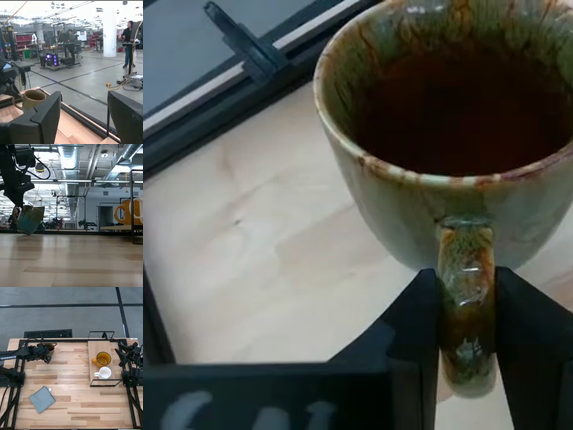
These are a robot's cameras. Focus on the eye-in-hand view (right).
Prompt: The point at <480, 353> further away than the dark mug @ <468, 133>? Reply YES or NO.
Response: NO.

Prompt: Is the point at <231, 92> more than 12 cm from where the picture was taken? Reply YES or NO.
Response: YES.

